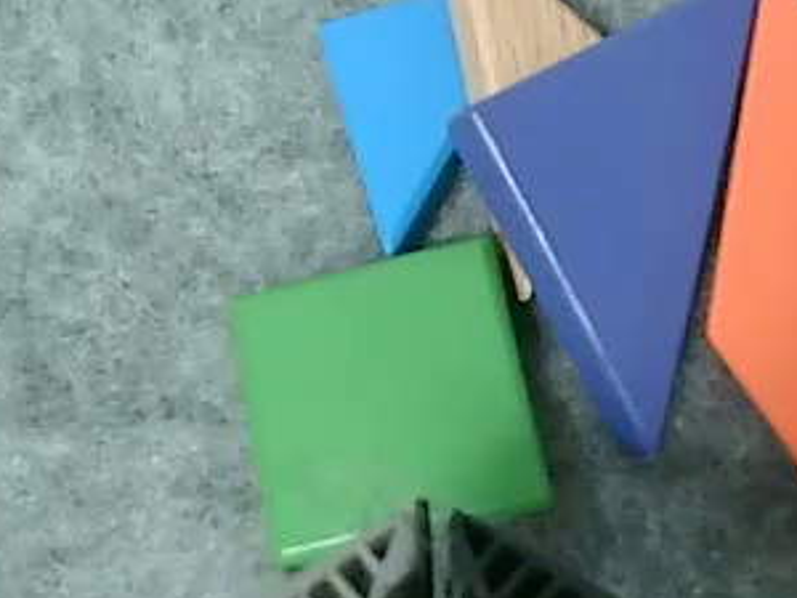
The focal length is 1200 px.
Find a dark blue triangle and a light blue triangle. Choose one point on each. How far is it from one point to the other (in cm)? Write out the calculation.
Dark blue triangle: at (617, 200), depth ≈ 14.3 cm
Light blue triangle: at (391, 104), depth ≈ 15.7 cm
Difference across the image ≈ 3.2 cm
Depth difference = 15.7 - 14.3 = 1.4 cm
Distance = sqrt(difference across the image^2 + depth difference^2) = sqrt(3.2^2 + 1.4^2) = 3.5 cm
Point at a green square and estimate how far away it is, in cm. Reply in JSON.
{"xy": [386, 397], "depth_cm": 14.1}
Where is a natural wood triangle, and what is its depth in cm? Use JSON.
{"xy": [506, 14], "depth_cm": 14.8}
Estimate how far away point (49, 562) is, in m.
0.158
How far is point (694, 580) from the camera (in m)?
0.148
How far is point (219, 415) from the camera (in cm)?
15.9
